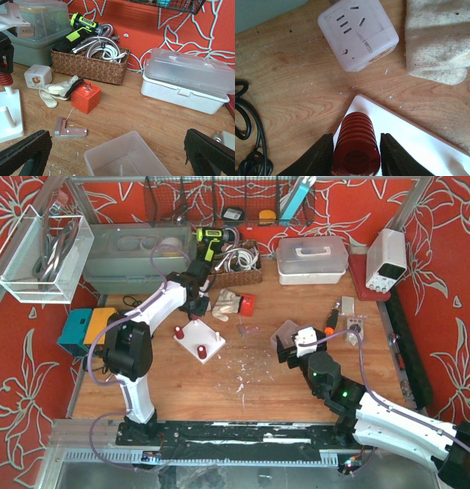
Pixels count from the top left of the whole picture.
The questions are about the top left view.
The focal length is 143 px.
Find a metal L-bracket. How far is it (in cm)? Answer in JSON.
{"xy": [69, 130], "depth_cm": 32.8}
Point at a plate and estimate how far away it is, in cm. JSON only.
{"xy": [11, 121], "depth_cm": 29.3}
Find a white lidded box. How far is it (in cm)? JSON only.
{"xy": [187, 83], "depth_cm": 42.1}
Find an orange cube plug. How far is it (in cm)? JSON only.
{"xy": [85, 97], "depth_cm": 35.5}
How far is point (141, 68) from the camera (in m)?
0.647
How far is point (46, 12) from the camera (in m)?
0.452
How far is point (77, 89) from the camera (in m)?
0.371
